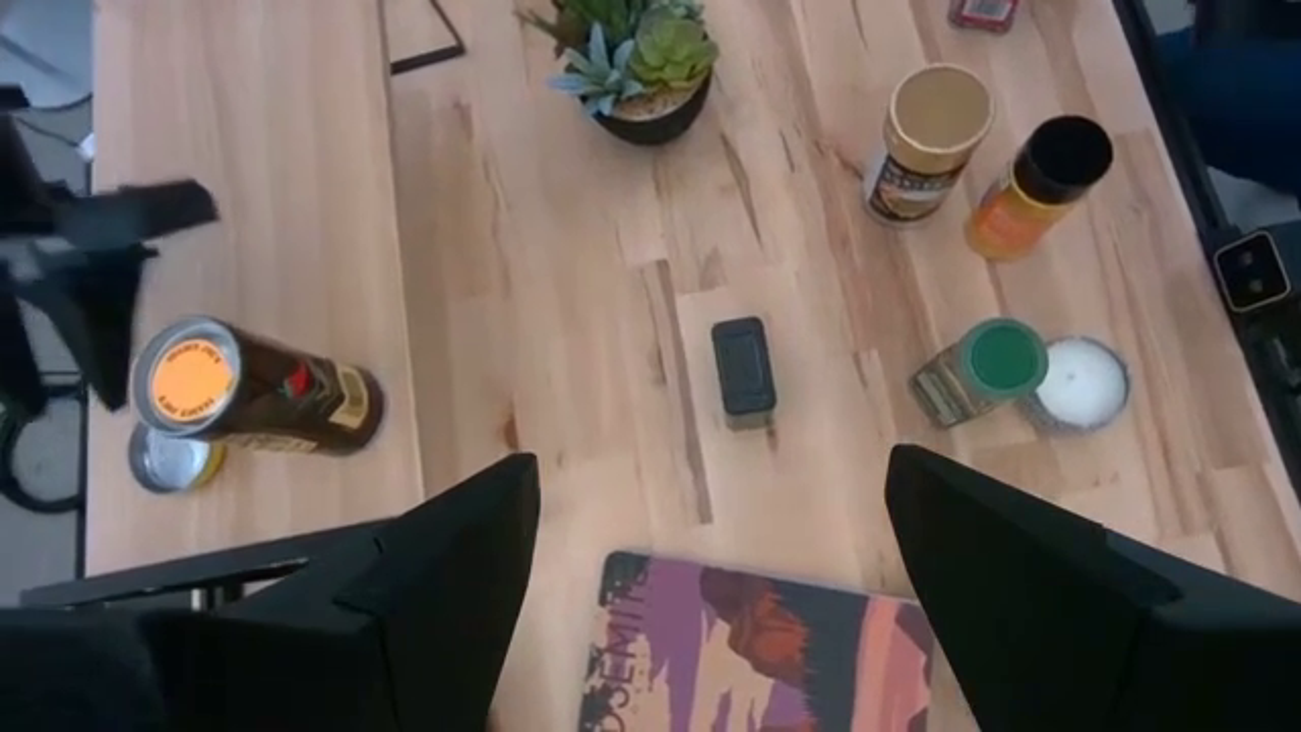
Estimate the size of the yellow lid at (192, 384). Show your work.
Real span ≈ 3.2 cm
Endpoints: (192, 340), (192, 421)
Apparent span = 421 − 340 = 81 px
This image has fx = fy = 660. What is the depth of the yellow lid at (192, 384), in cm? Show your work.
Distance from the camera = focal length × real span ÷ apparent span = 660 × 3.2 ÷ 81 = 26.1 cm
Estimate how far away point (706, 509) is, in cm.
45.7
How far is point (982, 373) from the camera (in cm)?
34.8
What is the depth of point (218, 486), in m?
0.350
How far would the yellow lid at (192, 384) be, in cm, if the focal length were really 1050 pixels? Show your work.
Distance from the camera = focal length × real span ÷ apparent span = 1050 × 3.2 ÷ 81 = 41.5 cm
